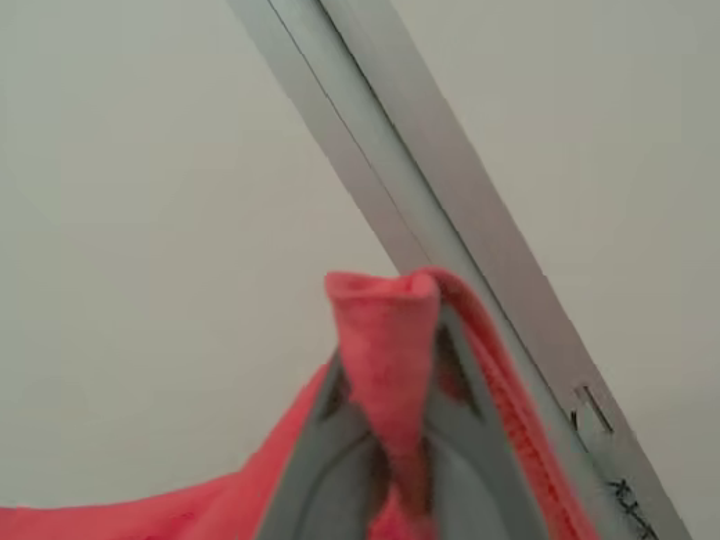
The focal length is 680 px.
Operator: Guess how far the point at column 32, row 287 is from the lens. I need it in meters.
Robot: 0.450 m
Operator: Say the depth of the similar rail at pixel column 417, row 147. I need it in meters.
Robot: 0.344 m
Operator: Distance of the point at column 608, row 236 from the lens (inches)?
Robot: 13.0 in
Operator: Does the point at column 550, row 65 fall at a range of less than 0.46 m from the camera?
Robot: yes
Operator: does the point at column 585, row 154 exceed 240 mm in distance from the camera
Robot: yes
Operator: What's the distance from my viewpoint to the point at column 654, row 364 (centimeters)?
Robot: 34.7 cm
